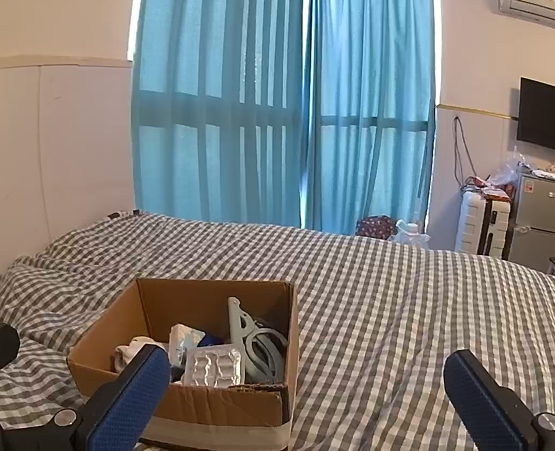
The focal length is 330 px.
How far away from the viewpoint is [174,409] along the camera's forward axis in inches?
9.23

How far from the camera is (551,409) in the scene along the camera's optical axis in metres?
0.224

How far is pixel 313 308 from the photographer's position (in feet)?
1.642

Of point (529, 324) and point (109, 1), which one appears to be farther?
point (109, 1)

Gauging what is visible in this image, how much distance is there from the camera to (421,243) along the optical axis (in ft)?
5.355

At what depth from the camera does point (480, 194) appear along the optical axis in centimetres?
155.2

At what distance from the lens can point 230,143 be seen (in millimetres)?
1491

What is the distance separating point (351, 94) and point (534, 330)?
6.953 ft

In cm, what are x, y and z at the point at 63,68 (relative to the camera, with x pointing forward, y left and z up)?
(64.6, 55.6, 41.2)

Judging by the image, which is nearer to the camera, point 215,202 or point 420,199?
point 215,202

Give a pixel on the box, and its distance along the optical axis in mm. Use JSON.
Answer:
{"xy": [223, 407], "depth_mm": 231}

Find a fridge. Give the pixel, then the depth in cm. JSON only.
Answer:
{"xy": [543, 214], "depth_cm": 139.9}

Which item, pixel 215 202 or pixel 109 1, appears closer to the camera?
pixel 109 1

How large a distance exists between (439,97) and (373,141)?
1.869ft

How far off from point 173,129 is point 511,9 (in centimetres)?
219.1

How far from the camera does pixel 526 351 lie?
1.071ft

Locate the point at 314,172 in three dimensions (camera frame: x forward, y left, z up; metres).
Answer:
(2.373, -0.266, 0.386)

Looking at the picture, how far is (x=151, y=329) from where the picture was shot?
0.421m

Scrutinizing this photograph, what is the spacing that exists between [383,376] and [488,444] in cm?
30.8
